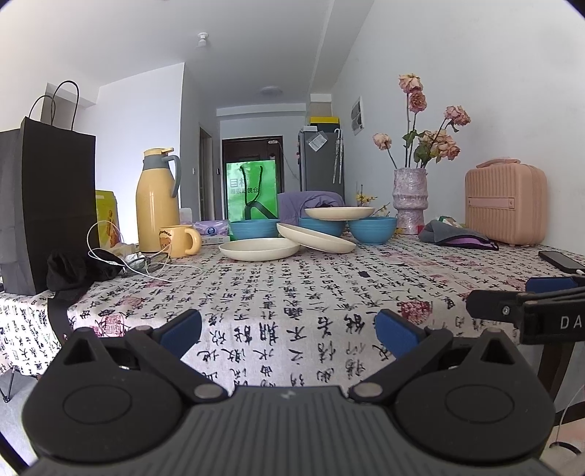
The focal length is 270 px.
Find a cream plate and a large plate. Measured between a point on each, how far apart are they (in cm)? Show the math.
Cream plate: pixel (277, 252), depth ≈ 56.6 cm
Large plate: pixel (333, 214), depth ≈ 69.6 cm
Difference in the image plane ≈ 16.8 cm
Depth difference = 69.6 - 56.6 = 13.0 cm
Total distance = sqrt(difference in the image plane^2 + depth difference^2) = sqrt(16.8^2 + 13.0^2) = 21.2 cm
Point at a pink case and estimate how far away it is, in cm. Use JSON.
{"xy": [506, 195], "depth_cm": 58.3}
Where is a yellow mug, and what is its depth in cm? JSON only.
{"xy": [179, 240], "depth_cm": 64.9}
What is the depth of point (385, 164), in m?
2.056
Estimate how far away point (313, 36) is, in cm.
233.6
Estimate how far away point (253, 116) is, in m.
4.846
